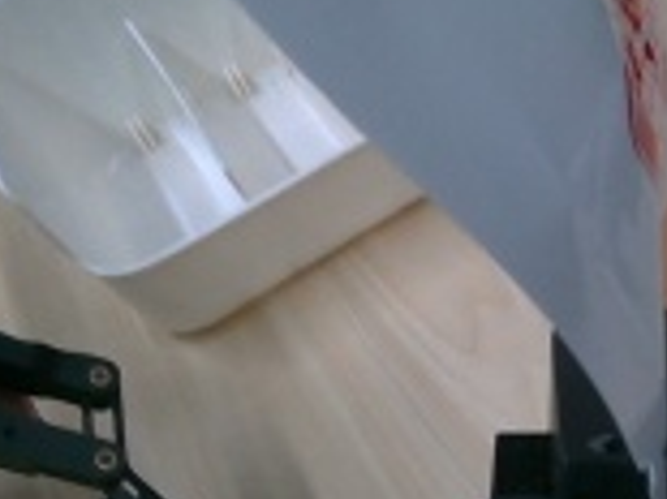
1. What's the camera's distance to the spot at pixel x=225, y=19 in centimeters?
From the look of it, the spot at pixel x=225, y=19 is 45.2 centimetres from the camera.
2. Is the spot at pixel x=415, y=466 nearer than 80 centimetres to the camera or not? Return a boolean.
true
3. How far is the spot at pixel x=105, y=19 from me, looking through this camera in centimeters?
In this image, the depth of the spot at pixel x=105, y=19 is roughly 43.2 centimetres.
